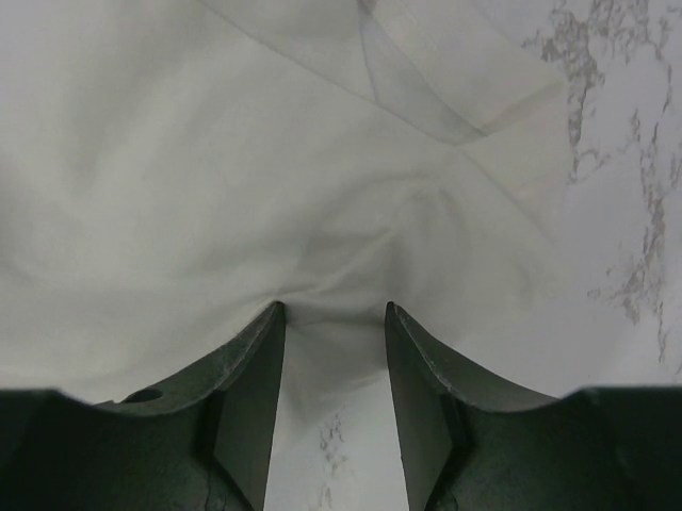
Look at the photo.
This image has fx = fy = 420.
Left or right of the gripper: the cloth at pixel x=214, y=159?
Answer:
left
How much does the wrist need to advance for the fingertips to be even with the cloth in cm? Round it. Just the number.
Answer:
3
